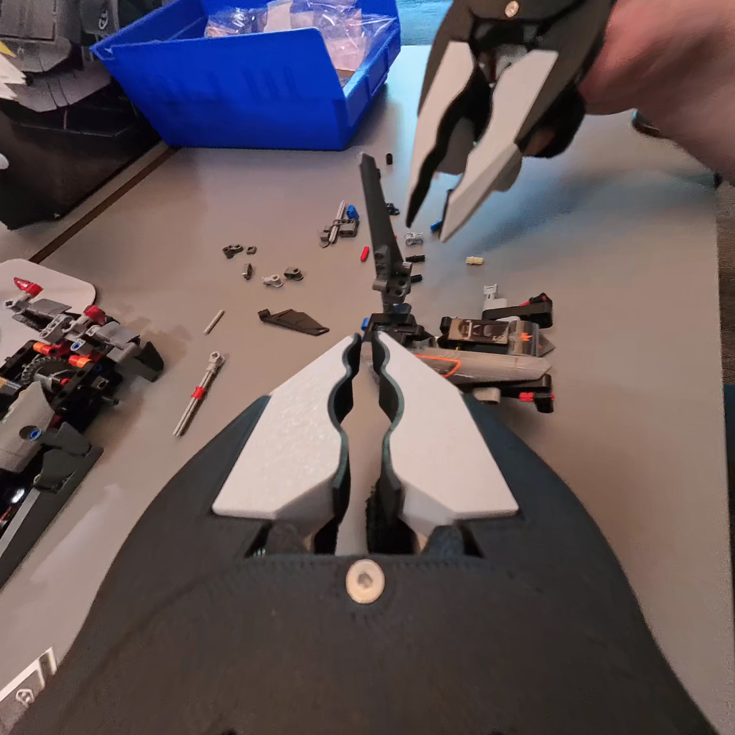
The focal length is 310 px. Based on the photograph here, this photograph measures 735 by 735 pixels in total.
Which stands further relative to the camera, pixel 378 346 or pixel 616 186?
pixel 616 186

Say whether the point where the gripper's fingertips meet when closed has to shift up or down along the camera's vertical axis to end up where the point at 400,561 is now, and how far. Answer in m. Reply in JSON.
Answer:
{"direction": "down", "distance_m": 0.048}

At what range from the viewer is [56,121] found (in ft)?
1.126

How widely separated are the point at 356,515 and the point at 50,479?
19.0cm

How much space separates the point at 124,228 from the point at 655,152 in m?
0.537

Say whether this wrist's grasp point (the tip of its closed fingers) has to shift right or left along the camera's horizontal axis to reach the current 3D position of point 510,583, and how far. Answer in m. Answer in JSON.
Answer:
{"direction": "right", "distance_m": 0.023}

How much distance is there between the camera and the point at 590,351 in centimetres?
19.7

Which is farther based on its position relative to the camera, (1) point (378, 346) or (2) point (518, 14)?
(2) point (518, 14)

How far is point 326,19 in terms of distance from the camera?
38.3 centimetres

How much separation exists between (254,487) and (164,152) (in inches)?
21.24

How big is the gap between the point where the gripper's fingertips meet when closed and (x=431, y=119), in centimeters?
16.0

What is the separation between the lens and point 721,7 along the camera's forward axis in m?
0.167

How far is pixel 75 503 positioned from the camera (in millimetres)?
193

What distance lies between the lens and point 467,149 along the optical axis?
0.755ft

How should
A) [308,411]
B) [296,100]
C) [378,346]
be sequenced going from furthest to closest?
[296,100] → [378,346] → [308,411]

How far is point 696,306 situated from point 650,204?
107 millimetres

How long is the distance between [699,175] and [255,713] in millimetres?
421

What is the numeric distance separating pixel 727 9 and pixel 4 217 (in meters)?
0.646

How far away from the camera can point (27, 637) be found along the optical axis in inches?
6.30

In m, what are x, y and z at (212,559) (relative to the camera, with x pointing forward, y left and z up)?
(0.056, 0.028, -0.035)

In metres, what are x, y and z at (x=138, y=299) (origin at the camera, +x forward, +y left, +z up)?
(0.279, 0.208, 0.061)

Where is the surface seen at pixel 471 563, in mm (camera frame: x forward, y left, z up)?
(51, -17, -33)

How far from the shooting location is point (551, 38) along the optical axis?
0.517 ft

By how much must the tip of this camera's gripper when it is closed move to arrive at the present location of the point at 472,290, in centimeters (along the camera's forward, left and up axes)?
(8.2, -7.9, 4.3)

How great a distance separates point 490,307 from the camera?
7.98 inches

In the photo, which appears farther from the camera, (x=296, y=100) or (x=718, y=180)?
(x=296, y=100)

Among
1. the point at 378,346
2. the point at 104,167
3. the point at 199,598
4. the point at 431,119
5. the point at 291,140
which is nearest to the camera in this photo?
the point at 199,598
